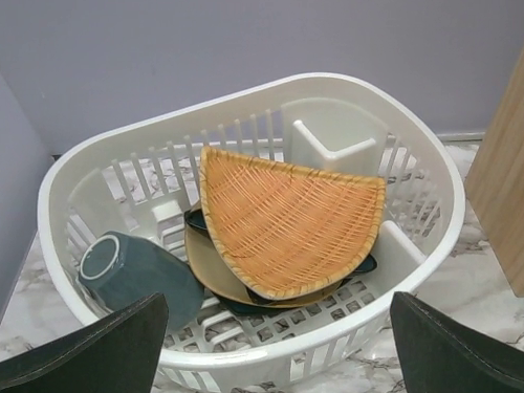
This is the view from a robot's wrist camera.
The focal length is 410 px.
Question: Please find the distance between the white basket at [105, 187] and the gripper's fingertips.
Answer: 0.400 m

